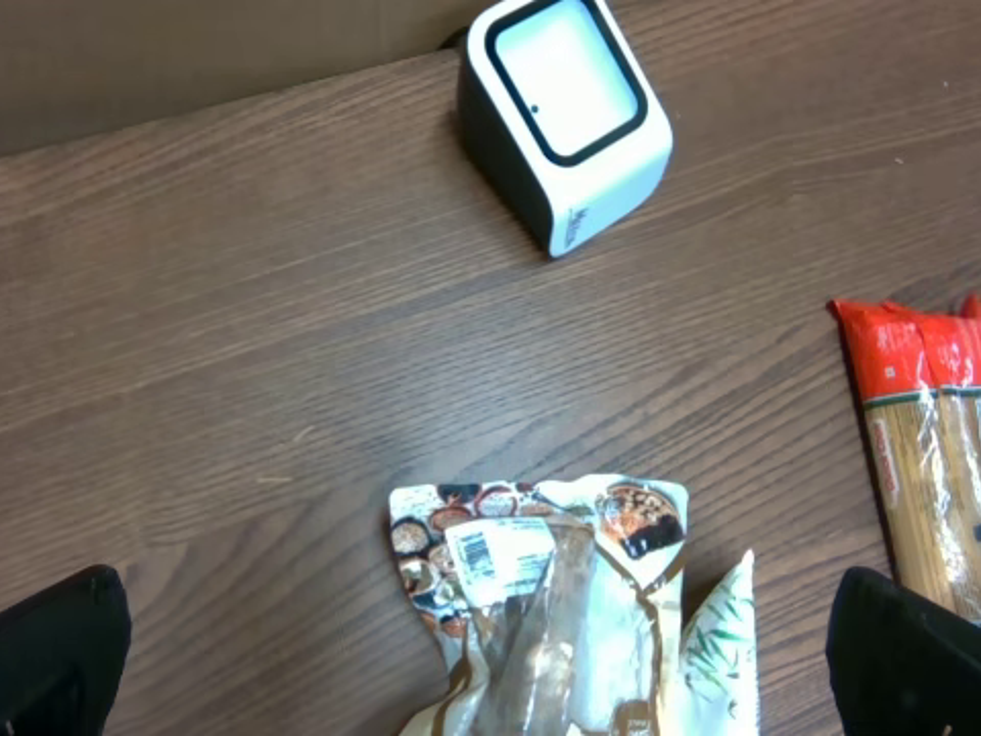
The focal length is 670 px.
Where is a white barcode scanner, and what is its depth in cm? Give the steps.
Position in the image: (558, 109)
Edge pixels: (476, 160), (639, 67)
Span in the image = √((639 - 476)² + (160 - 67)²) = 188 px
True span ≈ 10.4 cm
Depth = focal length · true span / span in the image = 670 · 10.4 / 188 = 37.1 cm
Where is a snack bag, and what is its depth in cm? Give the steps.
Position in the image: (540, 565)
Edge pixels: (413, 605), (679, 605)
Span in the image = 679 - 413 = 266 px
True span ≈ 13.2 cm
Depth = focal length · true span / span in the image = 670 · 13.2 / 266 = 33.2 cm
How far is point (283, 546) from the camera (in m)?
0.347
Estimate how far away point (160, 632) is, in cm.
33.0
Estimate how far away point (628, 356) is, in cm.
39.4
